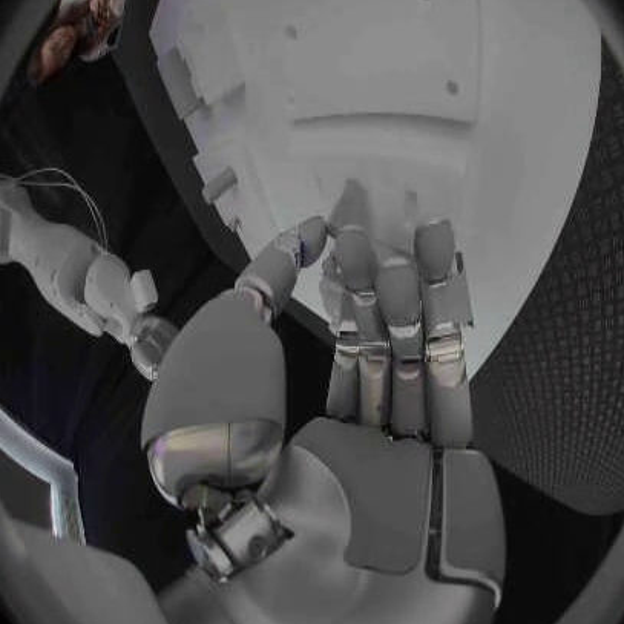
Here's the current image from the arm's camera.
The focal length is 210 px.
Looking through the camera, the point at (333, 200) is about 0.140 metres away.
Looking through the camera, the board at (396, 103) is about 0.070 metres away.
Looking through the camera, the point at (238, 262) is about 0.482 metres away.
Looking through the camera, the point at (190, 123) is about 0.209 metres away.
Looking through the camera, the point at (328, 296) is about 0.220 metres away.
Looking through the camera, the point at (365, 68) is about 0.067 metres away.
